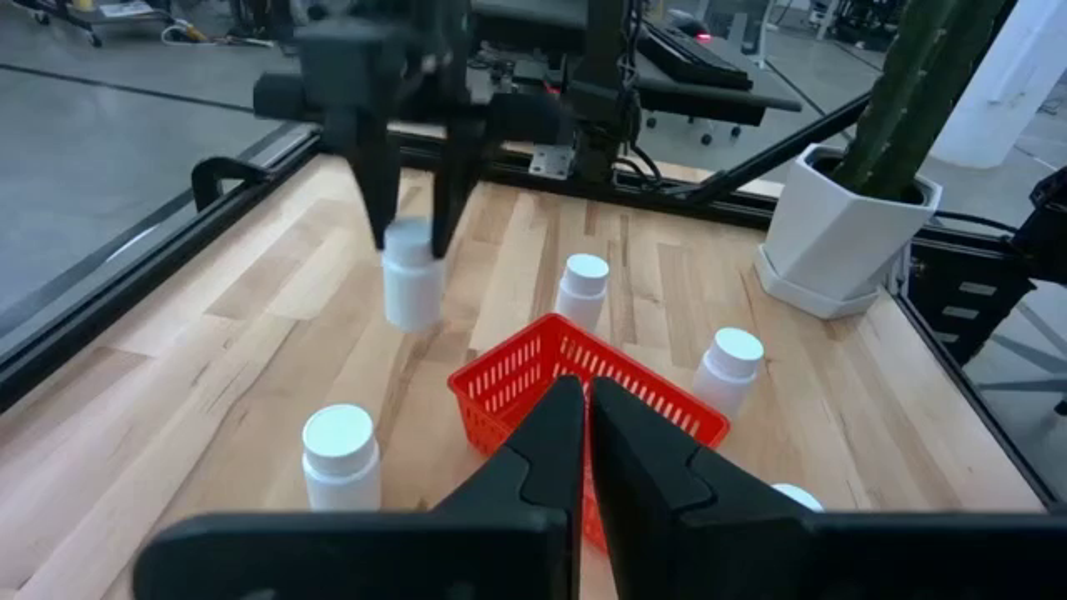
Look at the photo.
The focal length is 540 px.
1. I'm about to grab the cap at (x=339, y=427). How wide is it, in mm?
Maybe 34 millimetres.
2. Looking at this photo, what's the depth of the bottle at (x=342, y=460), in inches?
Approximately 10.8 inches.
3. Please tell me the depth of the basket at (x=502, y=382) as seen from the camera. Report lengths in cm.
Looks like 38.5 centimetres.
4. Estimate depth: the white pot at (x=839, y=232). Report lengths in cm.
About 50.3 centimetres.
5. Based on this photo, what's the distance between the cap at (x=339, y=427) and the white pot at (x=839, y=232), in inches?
Around 18.3 inches, point to point.
